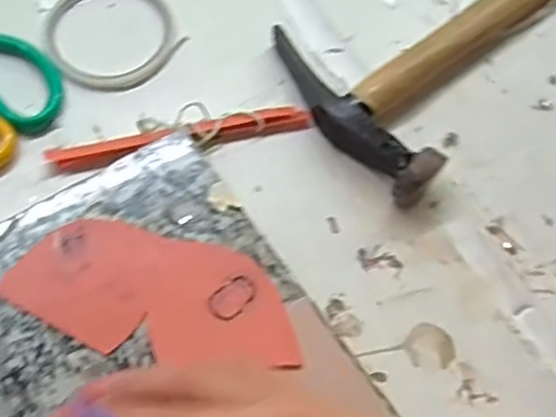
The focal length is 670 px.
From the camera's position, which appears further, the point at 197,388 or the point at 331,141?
the point at 331,141

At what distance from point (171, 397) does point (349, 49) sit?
28.1cm

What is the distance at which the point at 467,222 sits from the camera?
1.368 ft

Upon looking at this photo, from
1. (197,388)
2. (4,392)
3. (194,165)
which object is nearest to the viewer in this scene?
(197,388)

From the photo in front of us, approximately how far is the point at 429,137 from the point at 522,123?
0.06m

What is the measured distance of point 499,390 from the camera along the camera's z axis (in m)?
0.37

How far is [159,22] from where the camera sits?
1.460 ft

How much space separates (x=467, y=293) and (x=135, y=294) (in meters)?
0.18

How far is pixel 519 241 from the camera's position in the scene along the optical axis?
420 mm

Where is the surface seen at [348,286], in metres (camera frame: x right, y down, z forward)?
(0.037, 0.043, 0.385)

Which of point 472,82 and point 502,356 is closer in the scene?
point 502,356

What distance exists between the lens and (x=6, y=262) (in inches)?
13.13

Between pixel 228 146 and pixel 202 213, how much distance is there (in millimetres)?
65

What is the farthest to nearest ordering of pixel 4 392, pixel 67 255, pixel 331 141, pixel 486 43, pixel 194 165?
pixel 486 43 > pixel 331 141 > pixel 194 165 > pixel 67 255 > pixel 4 392

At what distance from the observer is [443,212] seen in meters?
0.42

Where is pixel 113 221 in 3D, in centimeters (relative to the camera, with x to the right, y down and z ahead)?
(-8.9, 0.7, 35.3)

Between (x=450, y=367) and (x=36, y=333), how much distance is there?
0.21 m

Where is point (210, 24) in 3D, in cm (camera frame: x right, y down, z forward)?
(-4.6, -12.5, 45.2)

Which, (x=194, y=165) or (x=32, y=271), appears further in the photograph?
(x=194, y=165)

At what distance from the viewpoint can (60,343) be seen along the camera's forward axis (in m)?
0.32

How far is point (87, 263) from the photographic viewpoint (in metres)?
0.34

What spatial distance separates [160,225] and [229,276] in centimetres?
4.6

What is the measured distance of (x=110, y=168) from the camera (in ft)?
1.21
